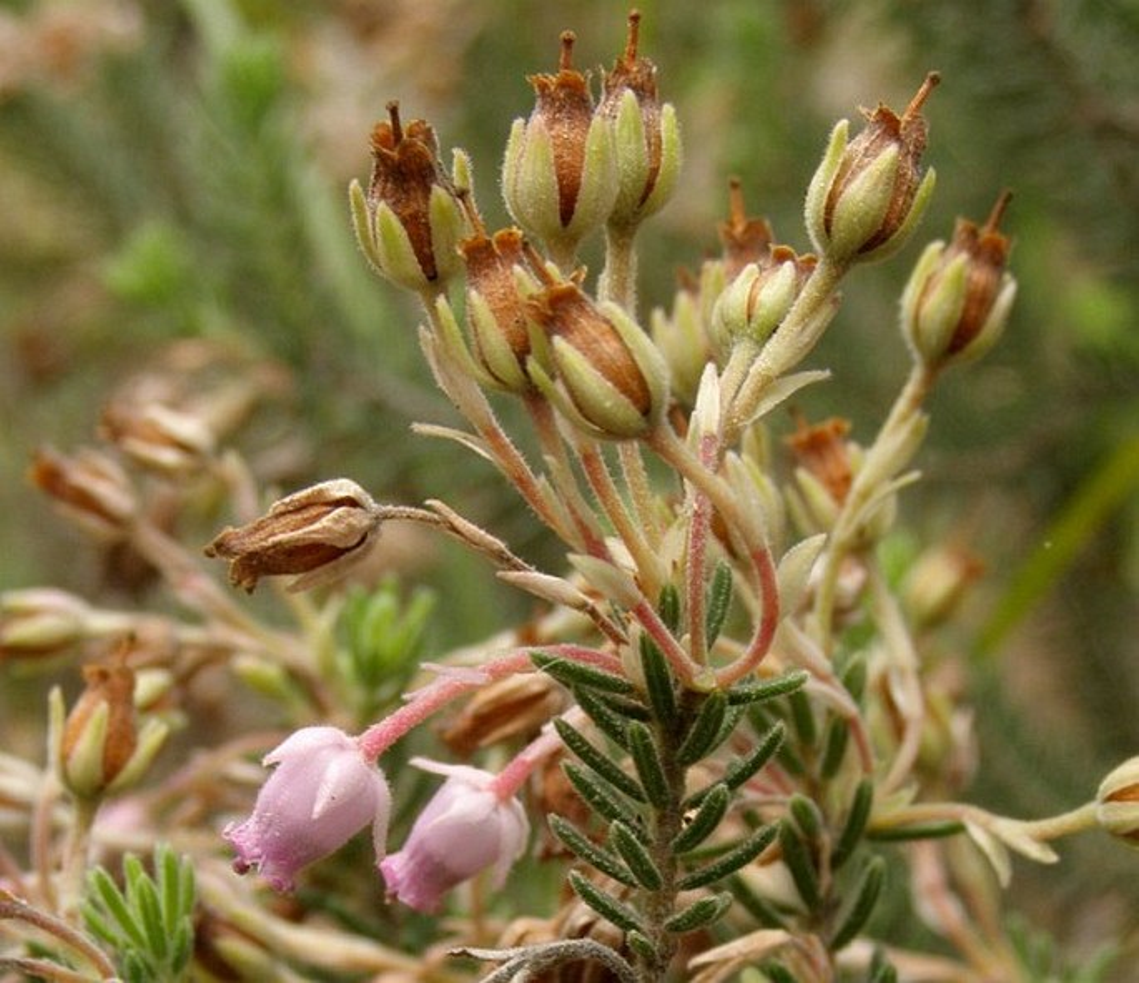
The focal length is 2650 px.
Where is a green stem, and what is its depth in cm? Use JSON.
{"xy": [865, 493], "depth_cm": 11.3}
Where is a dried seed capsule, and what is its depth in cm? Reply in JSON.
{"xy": [561, 162], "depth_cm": 10.3}
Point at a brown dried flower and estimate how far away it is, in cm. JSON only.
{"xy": [301, 538], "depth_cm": 10.0}
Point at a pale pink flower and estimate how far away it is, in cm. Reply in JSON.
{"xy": [310, 805], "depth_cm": 9.7}
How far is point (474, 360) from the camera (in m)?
0.099
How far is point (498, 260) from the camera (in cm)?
9.9
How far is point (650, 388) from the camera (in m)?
0.095
